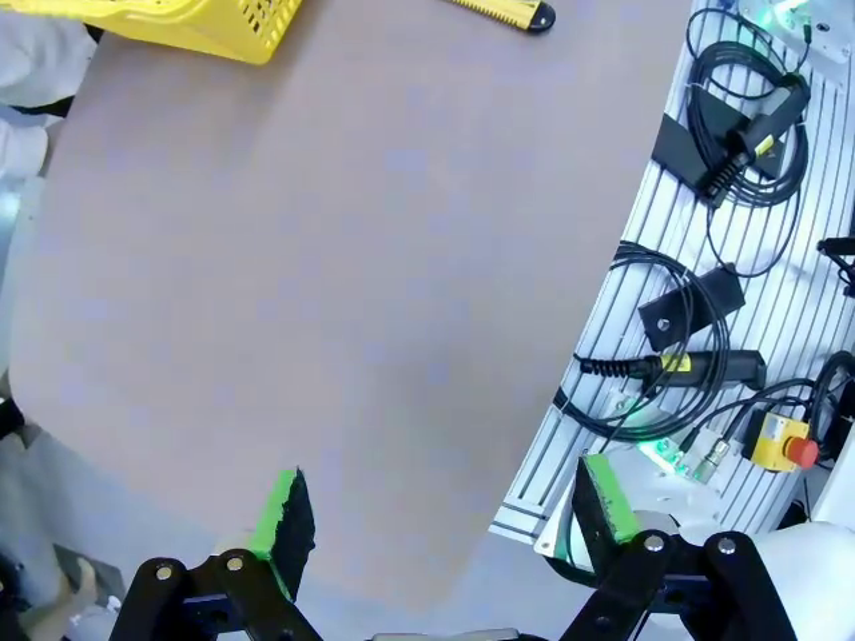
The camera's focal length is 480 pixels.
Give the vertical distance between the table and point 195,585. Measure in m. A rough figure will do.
Roughly 0.33 metres.
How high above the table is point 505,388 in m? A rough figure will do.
Roughly 0.00 metres.
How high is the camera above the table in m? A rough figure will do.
Roughly 0.42 metres.
